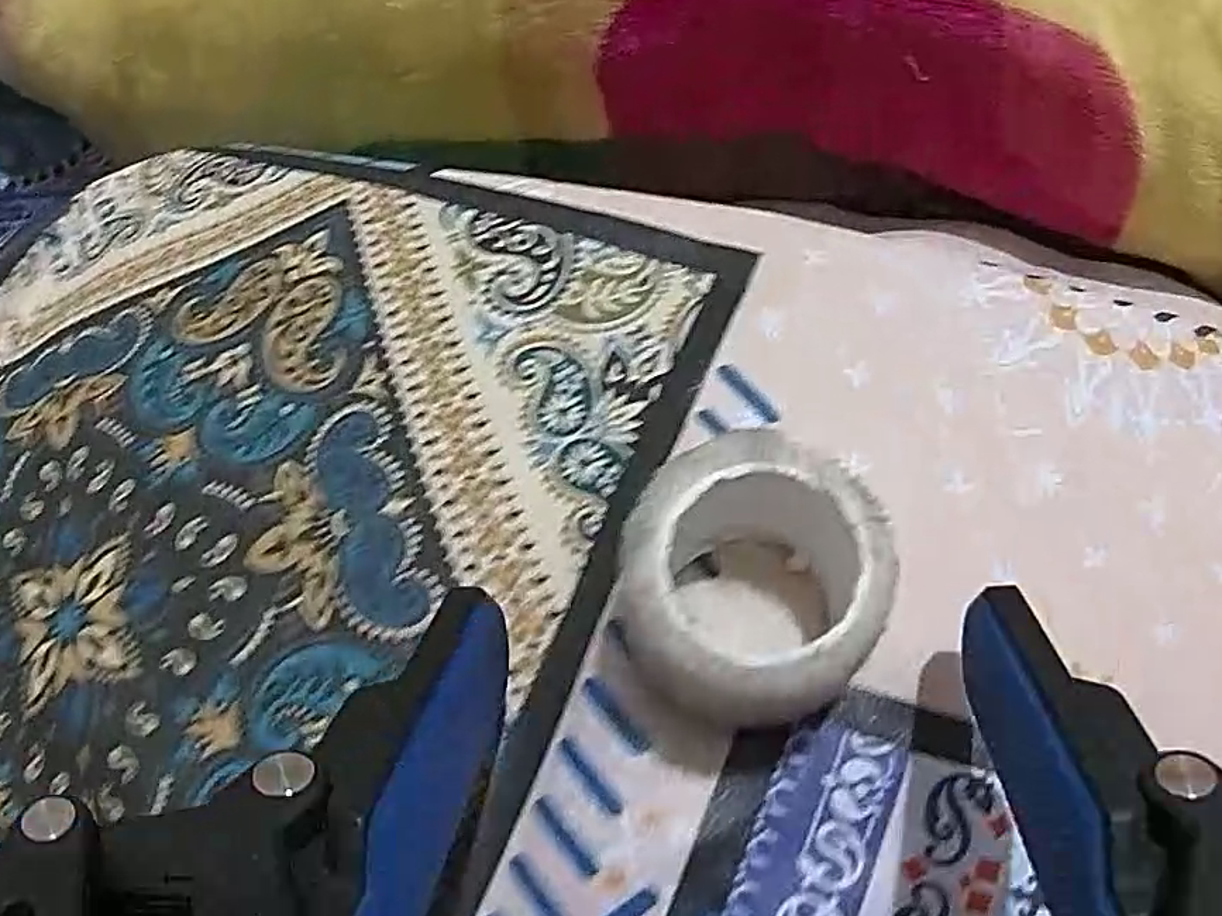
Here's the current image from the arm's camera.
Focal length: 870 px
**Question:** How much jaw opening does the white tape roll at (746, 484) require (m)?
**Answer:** The white tape roll at (746, 484) has a width of 0.036 meters.

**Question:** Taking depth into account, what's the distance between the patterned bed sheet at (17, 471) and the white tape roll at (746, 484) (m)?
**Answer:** The distance separating the patterned bed sheet at (17, 471) and the white tape roll at (746, 484) is roughly 0.148 meters.

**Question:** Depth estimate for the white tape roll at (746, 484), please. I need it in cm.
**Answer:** The depth of the white tape roll at (746, 484) is 11.8 centimeters.

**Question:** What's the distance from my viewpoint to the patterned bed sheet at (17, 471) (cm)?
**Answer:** The camera sees the patterned bed sheet at (17, 471) at a depth of 13.0 centimeters.

